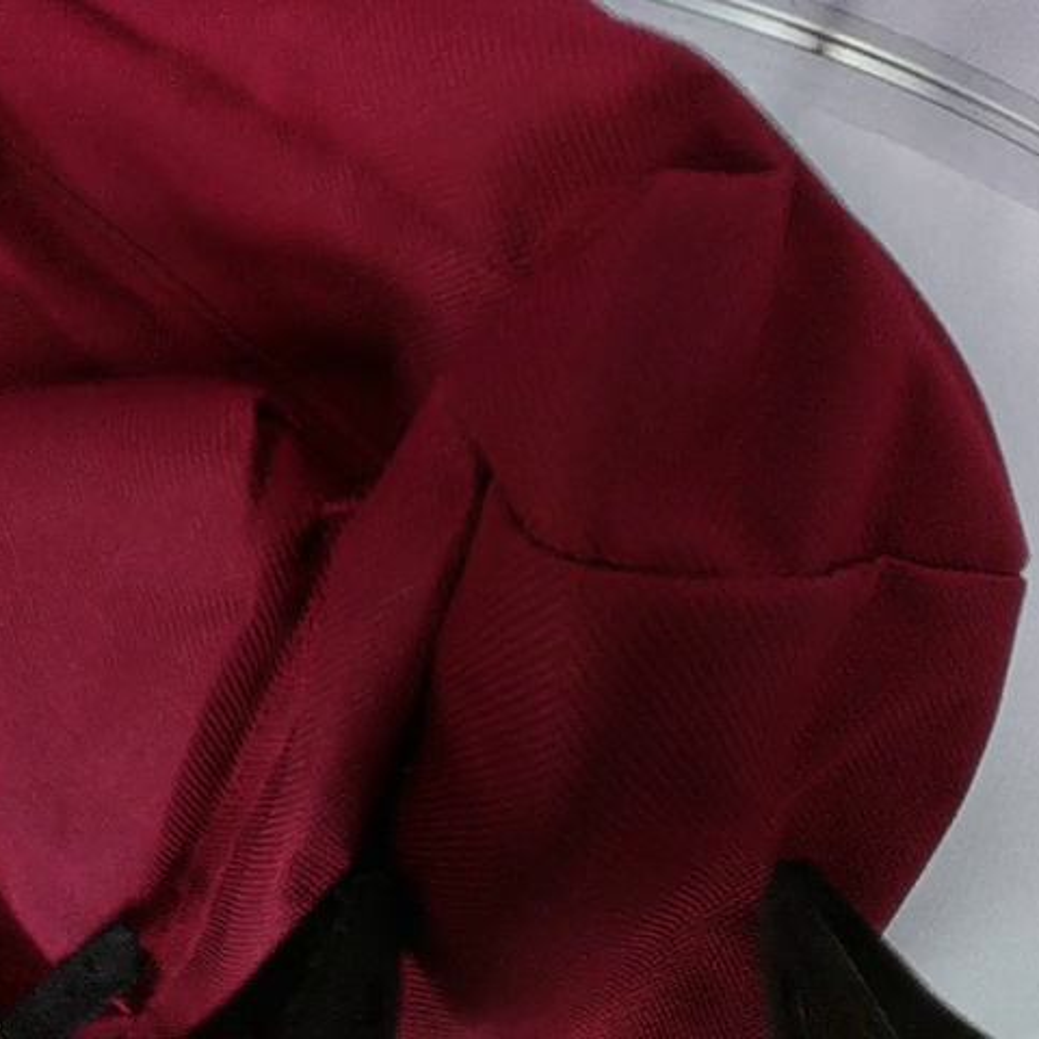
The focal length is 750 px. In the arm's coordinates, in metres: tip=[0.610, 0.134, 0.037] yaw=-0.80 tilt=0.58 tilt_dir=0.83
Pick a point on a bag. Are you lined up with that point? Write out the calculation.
Bag: at (260, 492)
Going straight down, the gripper lands at: (604, 894)
Gap right in the image ≈ -0.042 m
Gap up in the image ≈ 0.053 m
Image right, in the arm's axes = (cos(yaw), sin(yaw)) = (cos(-0.80), sin(-0.80)) = (0.697, -0.717)
Image up, in the arm's axes = (-sin(yaw), cos(yaw)) = (0.717, 0.697)
Move = gap right * image right + gap up * image up = -0.042 * (0.697, -0.717) + 0.053 * (0.717, 0.697) = (0.009, 0.067) m
New position = tip + move = (0.610, 0.134) + (0.009, 0.067) = (0.619, 0.201) m
Length of the move = sqrt(0.009^2 + 0.067^2) = 0.068 m
Lined up (within 0.02 m)? 0.068 >= 0.02, so no
